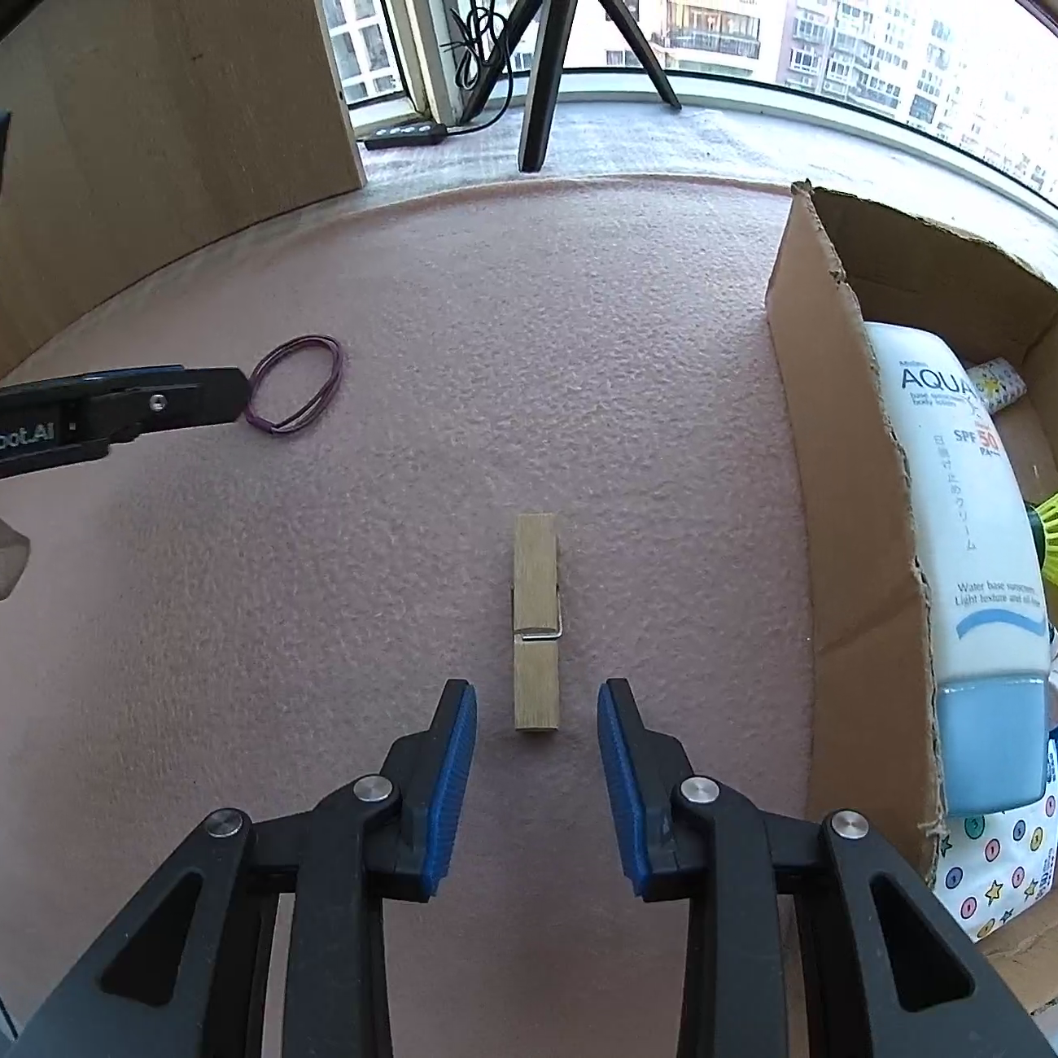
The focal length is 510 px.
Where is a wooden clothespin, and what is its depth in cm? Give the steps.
Position in the image: (537, 623)
Endpoints: (537, 513), (537, 732)
Size in pixels = 732 − 513 = 219 px
Physical size ≈ 6.2 cm
Distance from the camera = focal length × physical size / size in pixels = 510 × 6.2 / 219 = 14.4 cm
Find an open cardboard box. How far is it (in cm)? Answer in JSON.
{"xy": [818, 456], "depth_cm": 13.4}
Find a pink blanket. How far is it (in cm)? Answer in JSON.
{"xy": [533, 343], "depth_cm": 18.1}
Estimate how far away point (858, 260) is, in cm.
14.3
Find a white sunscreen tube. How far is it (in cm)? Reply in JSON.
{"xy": [964, 530], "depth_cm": 8.5}
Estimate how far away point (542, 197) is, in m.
0.22
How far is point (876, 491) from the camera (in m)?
0.10
